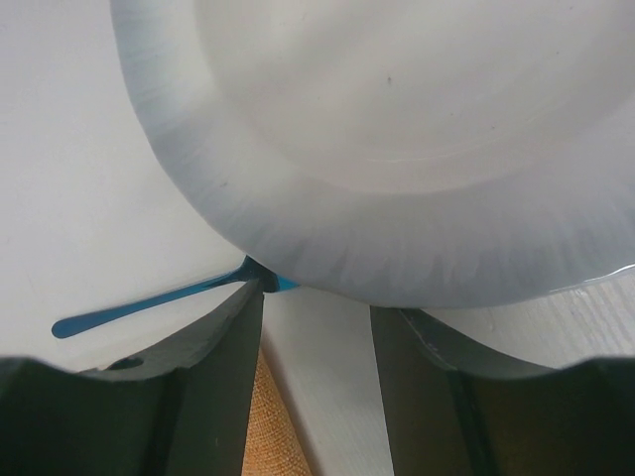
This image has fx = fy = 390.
Where along the depth axis is the plate @ (397, 119), counting from the camera?
Approximately 14 cm.

I need to know: is the surface at (433, 190) nearer the camera than the surface at (379, 460) is? True or false?
True.

camera to the surface at (287, 222) distance pls
Approximately 15 cm.

What depth does the camera see the surface at (389, 230) at?
Approximately 14 cm.

Can you tell how far the surface at (288, 264) is from the camera?
Approximately 15 cm.

